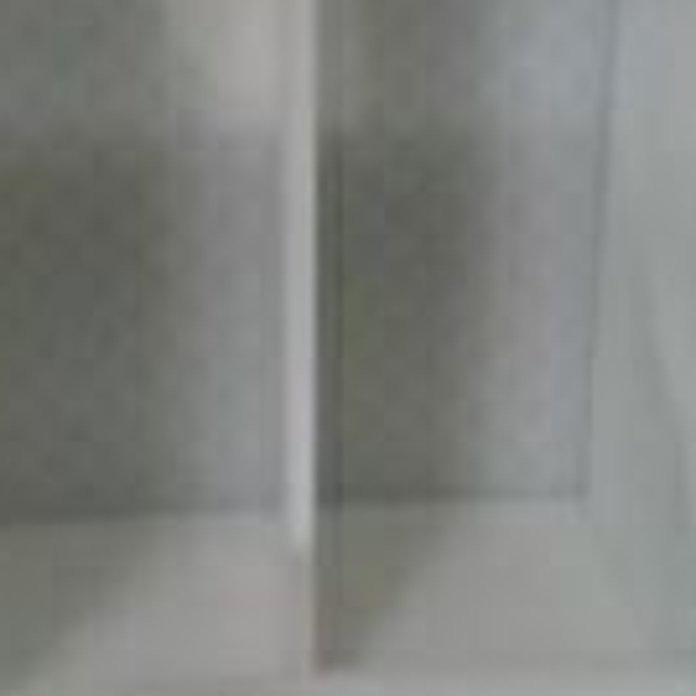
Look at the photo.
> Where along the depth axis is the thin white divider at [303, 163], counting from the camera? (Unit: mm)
Approximately 153 mm.
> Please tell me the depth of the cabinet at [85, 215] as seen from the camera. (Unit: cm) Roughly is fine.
The cabinet at [85, 215] sits about 15 cm away.
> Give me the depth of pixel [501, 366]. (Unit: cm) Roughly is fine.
Depth: 17 cm.
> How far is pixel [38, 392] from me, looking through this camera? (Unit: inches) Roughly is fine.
About 6 in from the camera.
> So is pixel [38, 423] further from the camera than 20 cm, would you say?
No
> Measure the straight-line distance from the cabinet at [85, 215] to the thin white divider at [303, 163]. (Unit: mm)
About 41 mm, straight-line.
